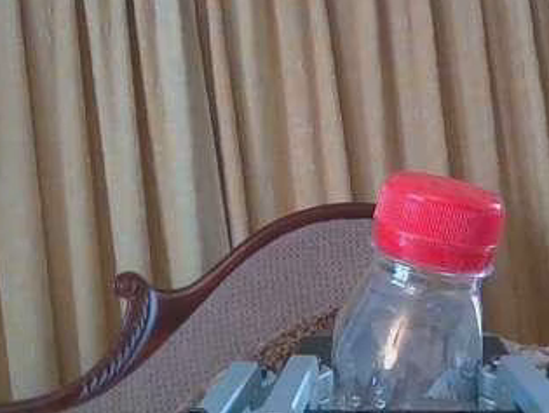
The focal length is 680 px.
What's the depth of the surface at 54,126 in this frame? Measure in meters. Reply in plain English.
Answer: Roughly 2.17 metres.
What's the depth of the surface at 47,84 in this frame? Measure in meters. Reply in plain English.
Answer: Roughly 2.18 metres.
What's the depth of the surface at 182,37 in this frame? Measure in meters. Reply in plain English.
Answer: Roughly 2.16 metres.
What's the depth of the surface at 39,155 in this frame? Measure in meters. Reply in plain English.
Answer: Roughly 2.17 metres.
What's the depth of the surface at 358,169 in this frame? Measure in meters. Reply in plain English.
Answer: Roughly 2.24 metres.
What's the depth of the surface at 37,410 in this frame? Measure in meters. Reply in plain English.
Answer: Roughly 1.62 metres.
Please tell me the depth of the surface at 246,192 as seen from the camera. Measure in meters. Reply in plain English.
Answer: The camera is 2.21 metres from the surface at 246,192.
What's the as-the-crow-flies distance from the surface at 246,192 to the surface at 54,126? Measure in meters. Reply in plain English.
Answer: Around 0.61 metres, point to point.
